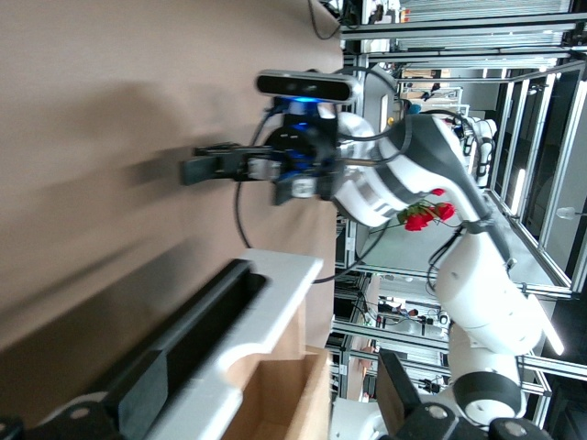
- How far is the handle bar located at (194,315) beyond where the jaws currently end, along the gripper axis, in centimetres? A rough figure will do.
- ~7 centimetres
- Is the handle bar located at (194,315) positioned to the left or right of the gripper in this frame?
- left
